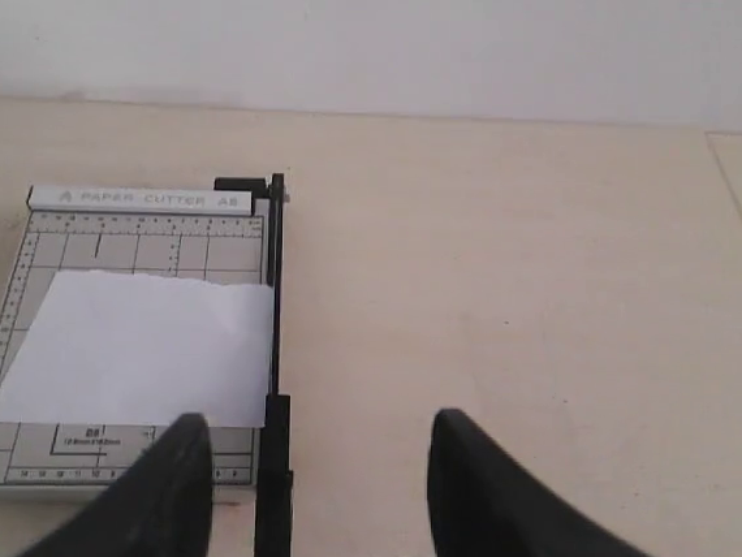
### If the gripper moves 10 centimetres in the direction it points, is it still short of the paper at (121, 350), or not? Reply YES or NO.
YES

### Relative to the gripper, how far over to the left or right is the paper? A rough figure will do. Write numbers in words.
Thirteen centimetres left

